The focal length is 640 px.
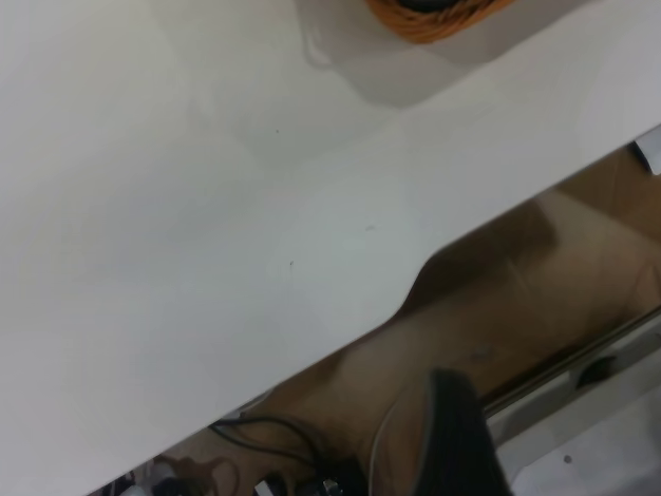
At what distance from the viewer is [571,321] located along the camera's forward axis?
4.379 ft

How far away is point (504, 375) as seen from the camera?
51.91 inches

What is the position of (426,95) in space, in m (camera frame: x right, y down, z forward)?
(0.070, -0.112, 0.473)

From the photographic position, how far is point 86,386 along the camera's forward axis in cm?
44.1

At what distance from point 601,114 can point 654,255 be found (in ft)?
3.32

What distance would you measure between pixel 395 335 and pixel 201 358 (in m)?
0.91

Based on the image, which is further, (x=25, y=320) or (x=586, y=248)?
(x=586, y=248)

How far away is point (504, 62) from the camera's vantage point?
47.7 centimetres

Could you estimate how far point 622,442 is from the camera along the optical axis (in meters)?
1.06

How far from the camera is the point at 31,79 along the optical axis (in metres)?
0.48

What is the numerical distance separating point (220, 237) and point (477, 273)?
3.145ft

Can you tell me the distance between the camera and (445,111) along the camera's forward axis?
471 mm

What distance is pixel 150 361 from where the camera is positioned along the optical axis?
443 millimetres

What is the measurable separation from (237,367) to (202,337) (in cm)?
3.2

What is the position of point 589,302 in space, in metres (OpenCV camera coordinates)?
(0.536, 0.113, 1.340)

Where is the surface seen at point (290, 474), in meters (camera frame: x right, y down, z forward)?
(-0.078, 0.449, 1.284)

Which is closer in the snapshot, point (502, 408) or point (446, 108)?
point (446, 108)

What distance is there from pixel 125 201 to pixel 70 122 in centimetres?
7.1

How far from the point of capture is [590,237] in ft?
4.43

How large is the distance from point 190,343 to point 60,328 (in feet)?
0.29

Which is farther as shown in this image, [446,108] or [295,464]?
[295,464]
